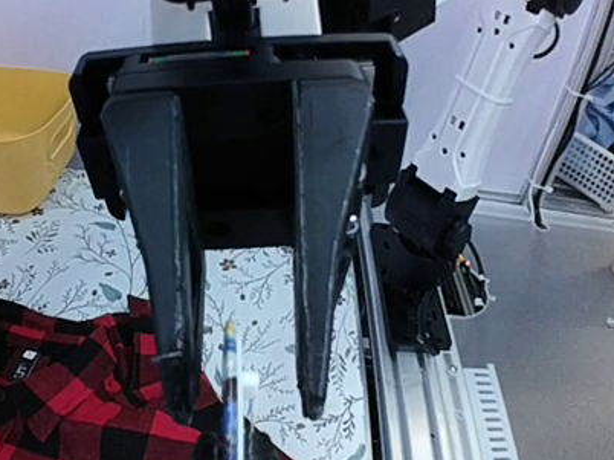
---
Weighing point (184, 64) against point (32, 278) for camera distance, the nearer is point (184, 64).
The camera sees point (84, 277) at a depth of 20.5 inches.
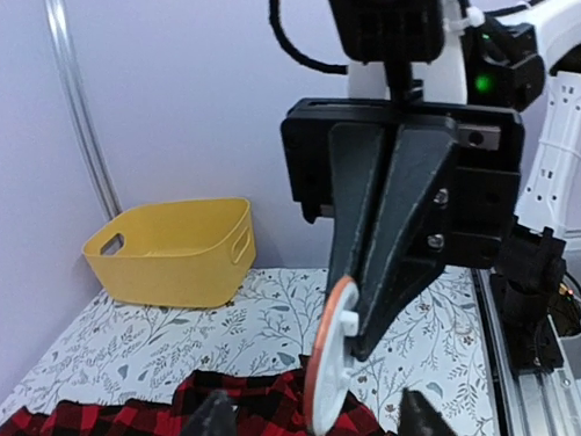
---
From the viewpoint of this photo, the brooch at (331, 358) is 3.5 inches away.
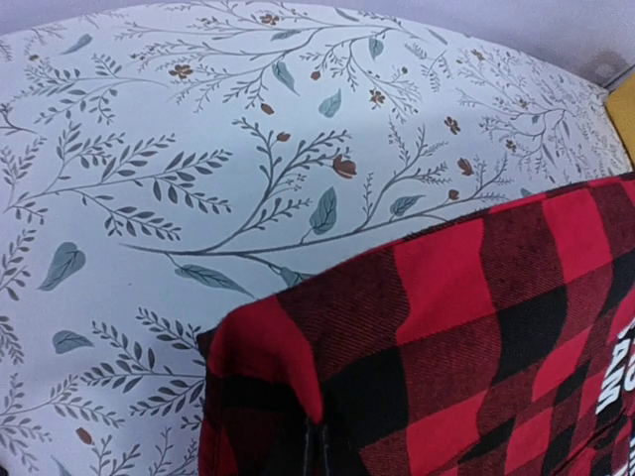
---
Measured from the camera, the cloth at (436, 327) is 5.5 inches away.
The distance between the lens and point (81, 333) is 5.3 inches.
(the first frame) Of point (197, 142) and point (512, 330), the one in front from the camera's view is point (197, 142).
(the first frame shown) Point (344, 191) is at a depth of 4.7 inches.
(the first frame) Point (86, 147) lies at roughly 6.0 inches from the camera.
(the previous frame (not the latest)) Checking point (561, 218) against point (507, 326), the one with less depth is point (561, 218).
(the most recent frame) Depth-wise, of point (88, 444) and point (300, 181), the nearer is point (88, 444).
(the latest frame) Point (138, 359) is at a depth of 5.5 inches.
